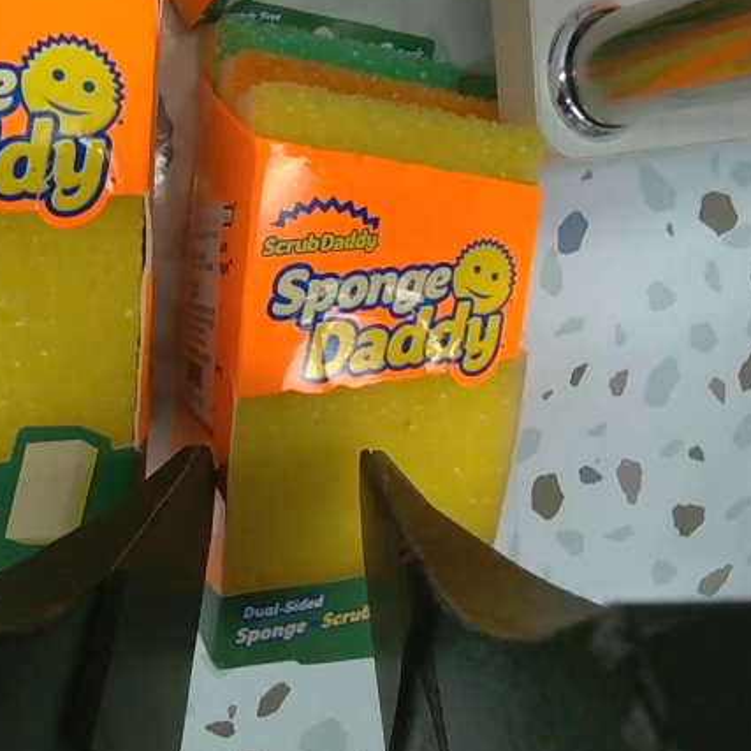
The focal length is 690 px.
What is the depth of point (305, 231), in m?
0.136
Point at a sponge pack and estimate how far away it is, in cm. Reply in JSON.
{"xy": [368, 201], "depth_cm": 14.1}
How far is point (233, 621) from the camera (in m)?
0.145
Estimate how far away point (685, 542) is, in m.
0.291
